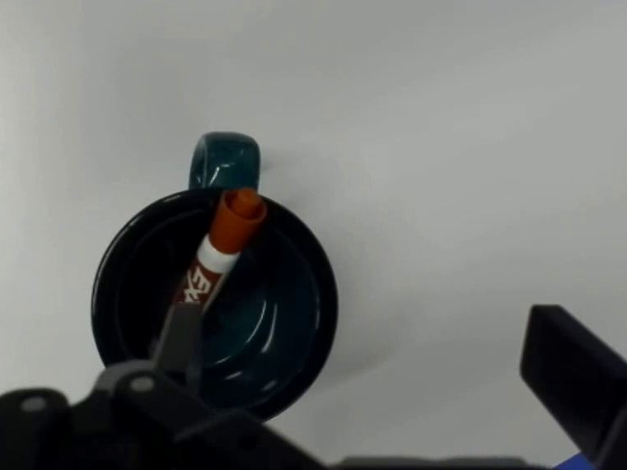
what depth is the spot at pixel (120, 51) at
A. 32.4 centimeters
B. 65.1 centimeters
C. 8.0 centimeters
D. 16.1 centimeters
A. 32.4 centimeters
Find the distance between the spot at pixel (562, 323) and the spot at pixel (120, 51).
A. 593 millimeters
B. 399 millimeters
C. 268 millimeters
C. 268 millimeters
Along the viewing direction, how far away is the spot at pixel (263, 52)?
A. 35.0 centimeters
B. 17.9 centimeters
A. 35.0 centimeters
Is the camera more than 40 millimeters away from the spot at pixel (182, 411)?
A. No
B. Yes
B. Yes
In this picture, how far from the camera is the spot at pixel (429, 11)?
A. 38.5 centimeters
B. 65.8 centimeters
A. 38.5 centimeters
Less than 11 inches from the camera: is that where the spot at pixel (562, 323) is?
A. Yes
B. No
A. Yes
